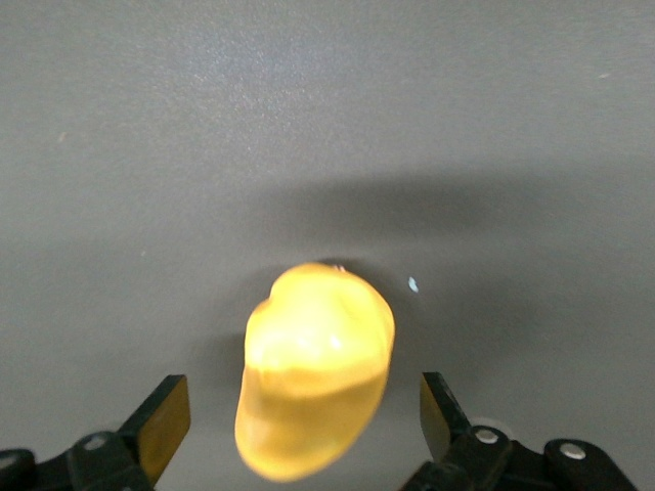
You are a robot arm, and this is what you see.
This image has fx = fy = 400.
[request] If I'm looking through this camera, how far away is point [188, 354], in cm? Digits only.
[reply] 20.1
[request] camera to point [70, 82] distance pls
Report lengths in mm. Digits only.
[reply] 171
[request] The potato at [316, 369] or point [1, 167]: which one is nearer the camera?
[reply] potato at [316, 369]
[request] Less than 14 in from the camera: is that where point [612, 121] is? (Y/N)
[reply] Y.
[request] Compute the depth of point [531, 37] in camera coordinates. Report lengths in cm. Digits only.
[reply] 16.2
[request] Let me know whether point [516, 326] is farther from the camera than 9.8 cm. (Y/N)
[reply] Y.
